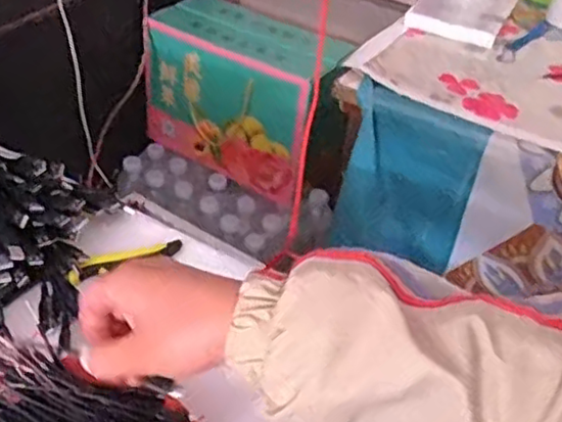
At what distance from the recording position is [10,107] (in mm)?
910

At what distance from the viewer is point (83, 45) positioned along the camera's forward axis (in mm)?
1013

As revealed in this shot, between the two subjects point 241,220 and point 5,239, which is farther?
point 241,220

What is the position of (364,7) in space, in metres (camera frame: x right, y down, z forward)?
(0.128, -0.314, 1.066)

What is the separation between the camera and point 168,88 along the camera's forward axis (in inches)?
45.16

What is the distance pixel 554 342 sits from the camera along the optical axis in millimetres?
354

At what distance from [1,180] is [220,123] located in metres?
0.545

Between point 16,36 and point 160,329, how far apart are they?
2.137 ft

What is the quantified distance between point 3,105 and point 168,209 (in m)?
0.317

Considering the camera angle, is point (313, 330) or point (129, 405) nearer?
point (313, 330)

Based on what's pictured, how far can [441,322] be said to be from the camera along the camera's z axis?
35.1cm

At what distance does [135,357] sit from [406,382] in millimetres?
151

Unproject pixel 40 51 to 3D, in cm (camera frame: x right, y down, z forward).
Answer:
(-33.3, -22.1, 92.5)

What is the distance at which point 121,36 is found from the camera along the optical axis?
41.98 inches

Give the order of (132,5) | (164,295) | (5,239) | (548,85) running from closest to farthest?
(164,295) < (5,239) < (548,85) < (132,5)

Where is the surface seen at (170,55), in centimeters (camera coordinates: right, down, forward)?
(-18.2, -25.5, 110.9)

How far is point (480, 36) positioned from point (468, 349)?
70.9 cm

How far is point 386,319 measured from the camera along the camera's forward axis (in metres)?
0.333

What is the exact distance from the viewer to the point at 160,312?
382mm

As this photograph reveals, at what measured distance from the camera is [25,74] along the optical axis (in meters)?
0.919

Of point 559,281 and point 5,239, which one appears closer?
point 5,239

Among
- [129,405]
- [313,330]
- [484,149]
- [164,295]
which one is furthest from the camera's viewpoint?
[484,149]

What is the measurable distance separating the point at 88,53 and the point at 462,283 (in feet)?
2.108
